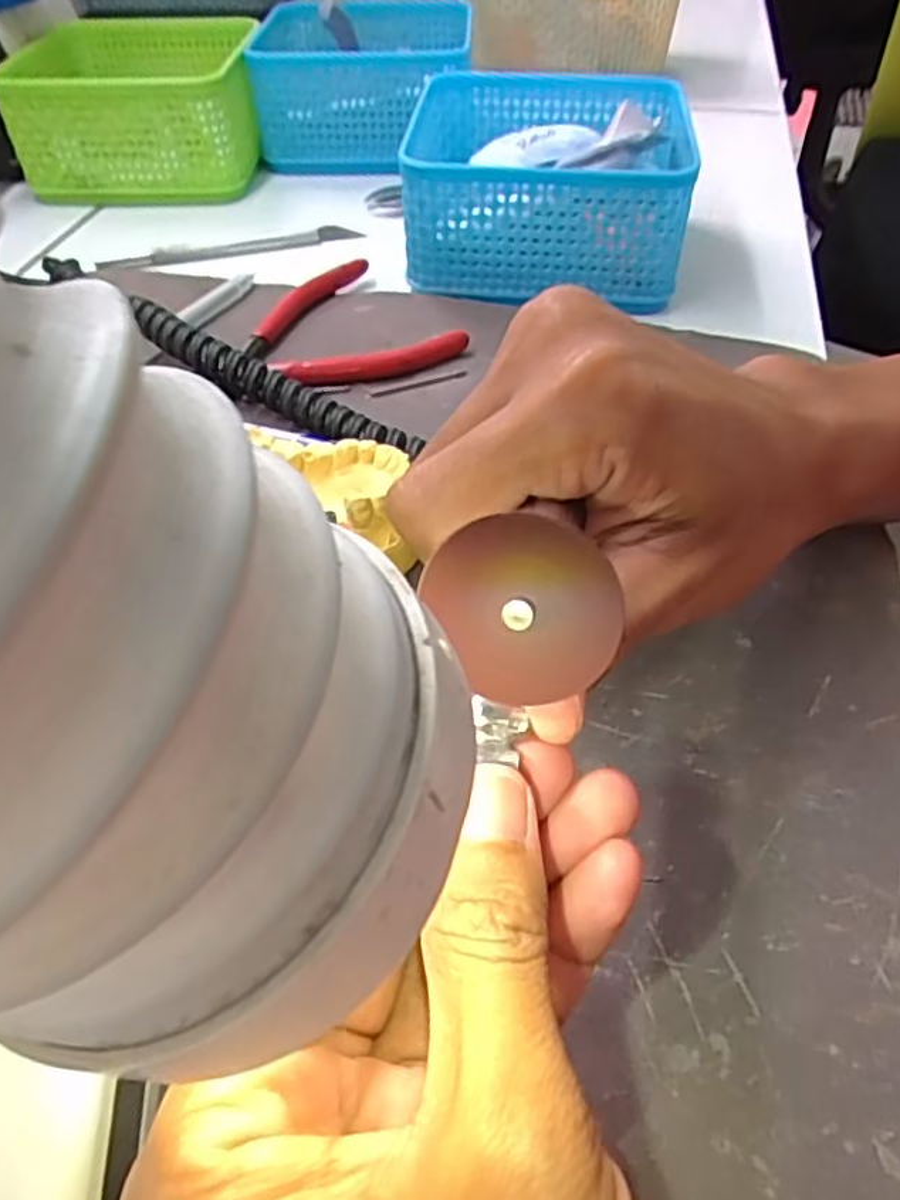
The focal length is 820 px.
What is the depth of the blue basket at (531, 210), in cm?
40.9
